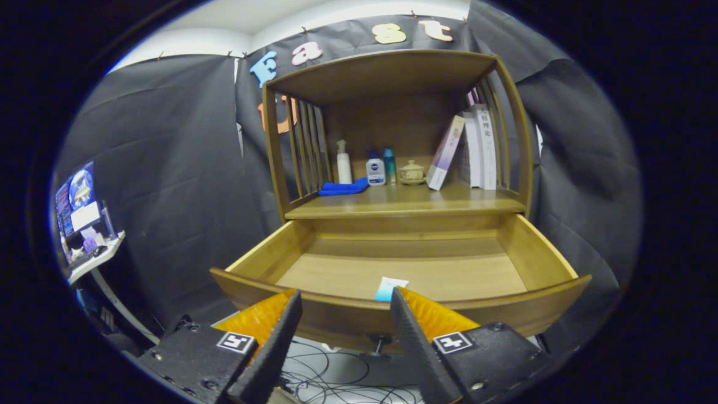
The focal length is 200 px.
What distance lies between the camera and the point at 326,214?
42.2 centimetres

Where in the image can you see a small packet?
(387, 288)

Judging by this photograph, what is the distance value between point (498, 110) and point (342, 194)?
0.527 m

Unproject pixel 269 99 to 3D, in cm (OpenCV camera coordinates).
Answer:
(-21.7, -29.6, 39.2)

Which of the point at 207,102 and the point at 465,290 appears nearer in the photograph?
the point at 465,290

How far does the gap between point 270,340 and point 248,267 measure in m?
0.271

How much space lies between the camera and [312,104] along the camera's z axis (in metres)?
0.590

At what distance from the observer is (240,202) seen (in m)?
1.114

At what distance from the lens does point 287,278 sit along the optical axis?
0.369m

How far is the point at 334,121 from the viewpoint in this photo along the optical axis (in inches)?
27.18

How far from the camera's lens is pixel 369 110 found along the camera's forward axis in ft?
2.120

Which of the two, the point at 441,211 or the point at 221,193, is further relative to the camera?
the point at 221,193

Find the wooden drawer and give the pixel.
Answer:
(530, 252)

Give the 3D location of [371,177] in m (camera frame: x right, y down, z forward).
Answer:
(0.041, -0.096, 0.674)

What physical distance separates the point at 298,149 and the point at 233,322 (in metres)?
0.508

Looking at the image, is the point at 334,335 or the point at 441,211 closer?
the point at 334,335

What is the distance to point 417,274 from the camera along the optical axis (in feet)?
1.128

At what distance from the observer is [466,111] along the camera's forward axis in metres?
0.458

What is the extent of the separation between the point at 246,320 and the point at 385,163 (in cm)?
64.8
